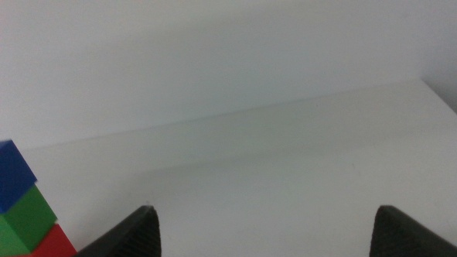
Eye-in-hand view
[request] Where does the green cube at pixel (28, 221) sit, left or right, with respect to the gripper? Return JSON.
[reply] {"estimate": "left"}
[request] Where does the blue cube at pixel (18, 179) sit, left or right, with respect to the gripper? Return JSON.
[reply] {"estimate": "left"}
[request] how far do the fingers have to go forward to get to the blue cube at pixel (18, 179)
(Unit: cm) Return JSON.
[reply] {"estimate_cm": 19.1}
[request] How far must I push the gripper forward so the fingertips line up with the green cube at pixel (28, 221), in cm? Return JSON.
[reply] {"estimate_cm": 18.3}
